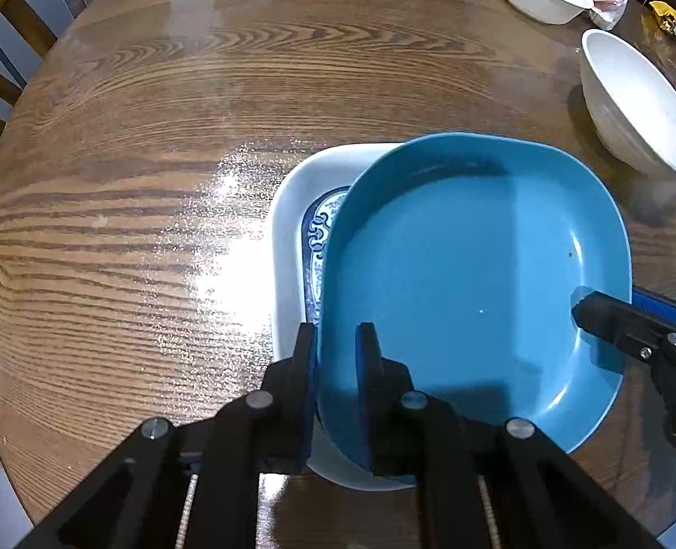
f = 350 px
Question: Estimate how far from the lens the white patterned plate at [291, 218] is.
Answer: approx. 128mm

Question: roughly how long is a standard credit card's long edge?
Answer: About 85.6 mm

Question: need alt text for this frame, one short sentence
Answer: Two black grippers at a blue dish stacked over a white dish on a wood-grain table.

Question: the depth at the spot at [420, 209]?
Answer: approx. 131mm

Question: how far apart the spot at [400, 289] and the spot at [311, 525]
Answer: approx. 120mm

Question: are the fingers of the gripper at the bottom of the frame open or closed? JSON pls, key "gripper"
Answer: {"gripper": "open"}

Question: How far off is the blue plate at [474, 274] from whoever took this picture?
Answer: approx. 132mm

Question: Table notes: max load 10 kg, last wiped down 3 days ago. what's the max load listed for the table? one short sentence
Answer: The table's max load is listed as 10 kg.

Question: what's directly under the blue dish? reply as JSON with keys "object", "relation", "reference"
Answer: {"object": "white dish with a blue pattern", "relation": "under", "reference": "blue dish"}

